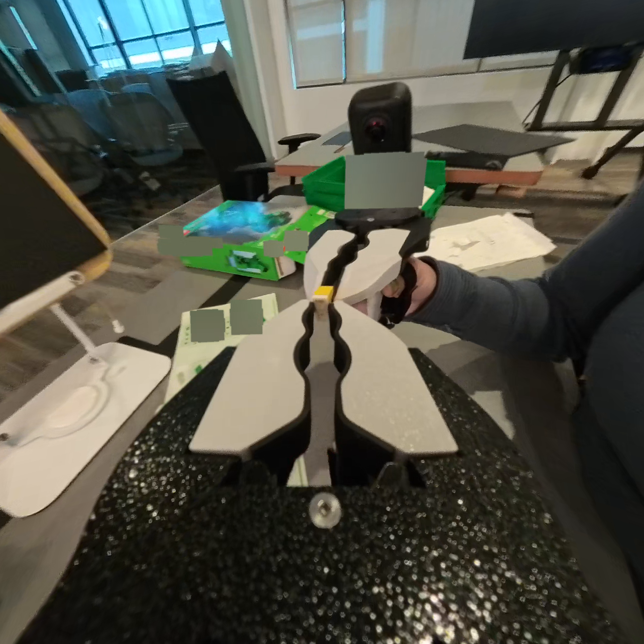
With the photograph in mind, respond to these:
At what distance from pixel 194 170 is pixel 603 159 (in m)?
4.32

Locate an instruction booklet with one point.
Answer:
(223, 324)

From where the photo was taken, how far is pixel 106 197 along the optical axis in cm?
243.5

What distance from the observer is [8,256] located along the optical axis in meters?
0.28

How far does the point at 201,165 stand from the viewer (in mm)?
3597

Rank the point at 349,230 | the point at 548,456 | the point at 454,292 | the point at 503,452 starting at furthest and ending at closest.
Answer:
1. the point at 548,456
2. the point at 454,292
3. the point at 349,230
4. the point at 503,452

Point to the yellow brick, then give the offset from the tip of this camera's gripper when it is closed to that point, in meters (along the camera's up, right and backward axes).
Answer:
(323, 290), offset (0.008, 0.001, -0.003)

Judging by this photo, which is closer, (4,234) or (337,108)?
(4,234)

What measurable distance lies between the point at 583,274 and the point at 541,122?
2.87 m

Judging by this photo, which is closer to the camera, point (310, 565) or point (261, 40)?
point (310, 565)

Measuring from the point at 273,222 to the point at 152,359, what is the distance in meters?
0.36

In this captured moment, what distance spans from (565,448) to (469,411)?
13.28 inches

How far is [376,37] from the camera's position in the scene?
10.137ft

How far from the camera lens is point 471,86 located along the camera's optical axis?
2991 millimetres

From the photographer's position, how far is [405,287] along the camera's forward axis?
205mm

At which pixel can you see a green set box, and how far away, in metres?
(237, 251), 0.549 metres

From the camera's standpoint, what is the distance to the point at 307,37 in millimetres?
3319

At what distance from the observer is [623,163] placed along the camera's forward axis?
268.4cm

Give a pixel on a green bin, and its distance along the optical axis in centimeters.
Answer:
(324,188), 62.7 centimeters

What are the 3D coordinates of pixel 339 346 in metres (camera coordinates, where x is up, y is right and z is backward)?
(-0.009, 0.006, -0.100)

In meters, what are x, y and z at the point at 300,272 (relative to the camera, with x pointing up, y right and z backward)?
(0.109, -0.047, -0.591)
